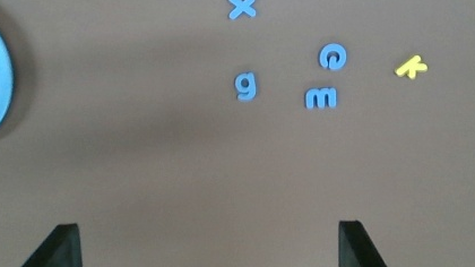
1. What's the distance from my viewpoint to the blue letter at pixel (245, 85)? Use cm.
53.3 cm
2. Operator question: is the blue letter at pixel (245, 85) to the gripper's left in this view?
No
